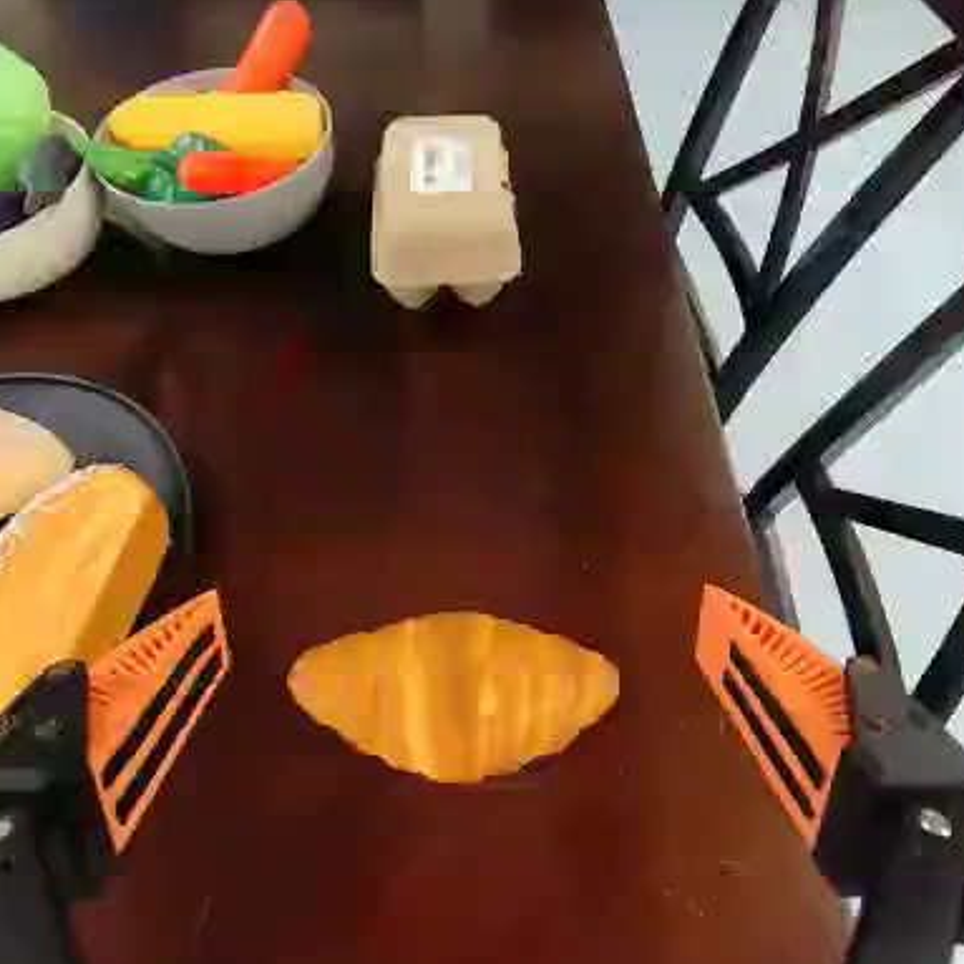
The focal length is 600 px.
Prompt: Compared with 4.9 in, is the egg carton near 444,210 wider?
Response: No

Prompt: Direction in the image for moving the egg carton near 444,210 to the golden croissant? Answer up or down.
Response: down

Prompt: would the egg carton near 444,210 travel farther from the camera or closer to it on its way to the golden croissant?
Response: closer

